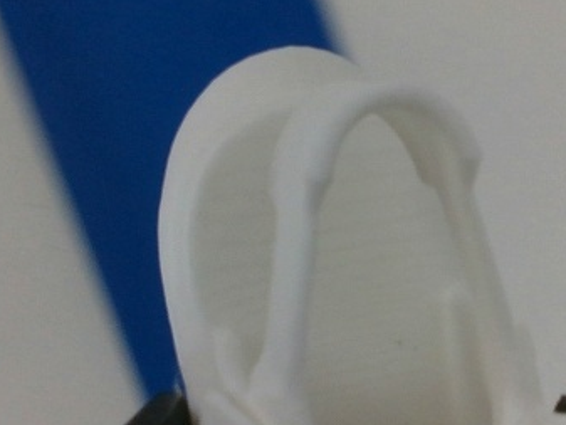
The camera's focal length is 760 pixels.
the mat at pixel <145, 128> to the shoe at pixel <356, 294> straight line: 13.4 cm.
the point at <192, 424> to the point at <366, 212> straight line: 4.6 cm.
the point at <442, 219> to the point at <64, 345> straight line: 12.7 cm.
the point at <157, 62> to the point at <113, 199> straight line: 4.4 cm.
